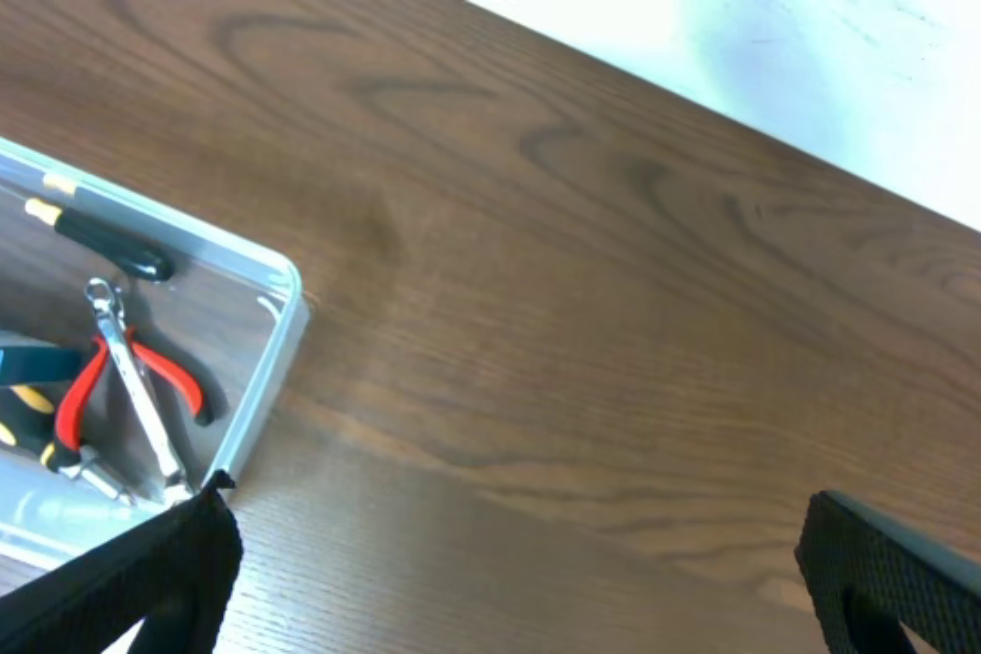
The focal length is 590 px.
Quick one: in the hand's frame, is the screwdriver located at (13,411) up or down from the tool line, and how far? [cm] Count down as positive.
12.3
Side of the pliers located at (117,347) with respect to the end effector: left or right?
left
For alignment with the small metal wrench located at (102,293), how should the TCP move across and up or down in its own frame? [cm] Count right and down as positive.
-28.2, 7.4
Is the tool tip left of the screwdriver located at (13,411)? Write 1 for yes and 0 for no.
0
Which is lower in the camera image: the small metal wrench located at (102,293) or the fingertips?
the fingertips
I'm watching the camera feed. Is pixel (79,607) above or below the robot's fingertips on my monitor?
below
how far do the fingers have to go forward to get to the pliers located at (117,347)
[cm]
26.5
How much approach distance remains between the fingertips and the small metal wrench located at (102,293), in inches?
11.7
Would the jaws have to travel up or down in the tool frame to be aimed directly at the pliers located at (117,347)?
down
